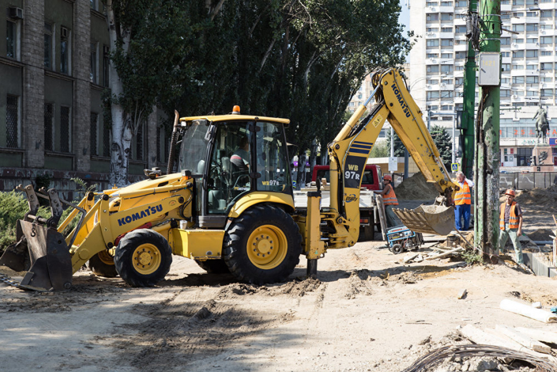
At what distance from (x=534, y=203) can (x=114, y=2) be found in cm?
2412

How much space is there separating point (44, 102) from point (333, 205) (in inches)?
550

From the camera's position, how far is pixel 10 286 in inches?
363

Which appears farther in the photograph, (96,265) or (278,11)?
(278,11)

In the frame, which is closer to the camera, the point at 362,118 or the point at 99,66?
the point at 362,118

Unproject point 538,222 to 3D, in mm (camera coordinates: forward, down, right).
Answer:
(24438, 1402, 10104)

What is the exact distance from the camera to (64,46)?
2309 cm

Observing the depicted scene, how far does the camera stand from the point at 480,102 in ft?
37.5

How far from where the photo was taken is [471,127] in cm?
1859

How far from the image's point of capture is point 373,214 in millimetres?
17188

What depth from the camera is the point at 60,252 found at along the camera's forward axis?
8703 mm

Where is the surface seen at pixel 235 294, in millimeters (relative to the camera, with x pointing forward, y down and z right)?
(9312, 1612, -636)

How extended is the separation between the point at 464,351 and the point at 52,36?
2037 cm

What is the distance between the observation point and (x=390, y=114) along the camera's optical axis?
12.0m

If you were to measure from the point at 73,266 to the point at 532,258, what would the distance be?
9139 millimetres

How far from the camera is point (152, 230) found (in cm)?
975

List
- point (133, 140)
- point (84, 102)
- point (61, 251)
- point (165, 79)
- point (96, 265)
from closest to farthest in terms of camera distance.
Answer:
1. point (61, 251)
2. point (96, 265)
3. point (165, 79)
4. point (84, 102)
5. point (133, 140)

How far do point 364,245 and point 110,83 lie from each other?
358 inches

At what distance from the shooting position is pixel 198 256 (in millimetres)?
9781

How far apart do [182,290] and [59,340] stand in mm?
3417

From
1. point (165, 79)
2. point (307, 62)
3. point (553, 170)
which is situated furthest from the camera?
point (553, 170)

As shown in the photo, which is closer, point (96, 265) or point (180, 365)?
point (180, 365)

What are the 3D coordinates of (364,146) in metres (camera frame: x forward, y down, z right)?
(11.63, -0.73, 1.60)
